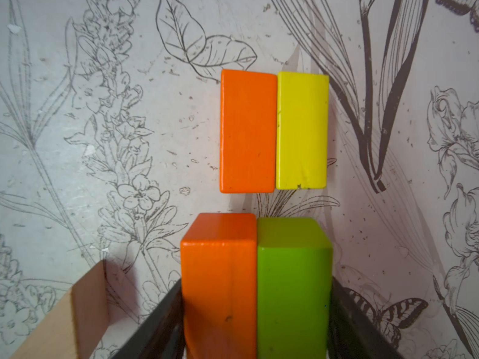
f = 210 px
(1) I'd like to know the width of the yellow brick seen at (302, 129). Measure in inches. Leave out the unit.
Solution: 1.1
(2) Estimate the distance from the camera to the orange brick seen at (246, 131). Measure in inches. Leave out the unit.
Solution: 4.2
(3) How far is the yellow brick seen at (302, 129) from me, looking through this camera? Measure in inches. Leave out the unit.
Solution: 4.5
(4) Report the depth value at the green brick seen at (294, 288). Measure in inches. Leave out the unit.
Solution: 3.2
